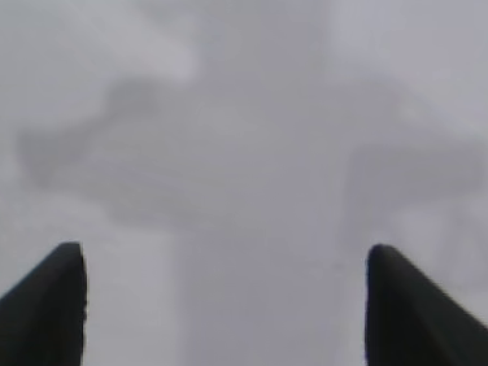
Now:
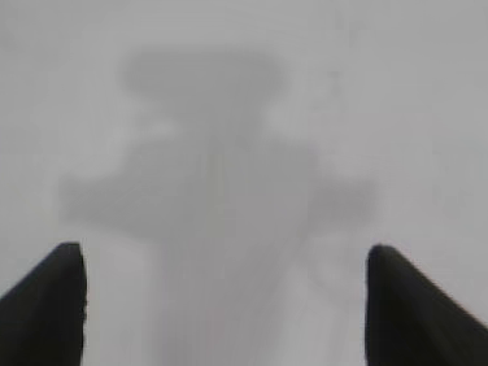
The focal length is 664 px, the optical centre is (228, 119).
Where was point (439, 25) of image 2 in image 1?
out of view
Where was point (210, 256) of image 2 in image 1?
out of view
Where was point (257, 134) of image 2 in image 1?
out of view
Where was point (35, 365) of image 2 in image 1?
on the gripper
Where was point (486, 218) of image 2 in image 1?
out of view
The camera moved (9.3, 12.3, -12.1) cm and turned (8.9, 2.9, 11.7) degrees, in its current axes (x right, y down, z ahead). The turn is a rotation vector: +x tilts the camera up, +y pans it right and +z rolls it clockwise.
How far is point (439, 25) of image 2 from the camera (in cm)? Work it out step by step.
Match in image 1: out of view, so can't triangulate
Estimated depth ≈ 40.4 cm
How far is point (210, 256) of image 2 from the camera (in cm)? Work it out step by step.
Match in image 1: out of view, so can't triangulate
Estimated depth ≈ 39.1 cm
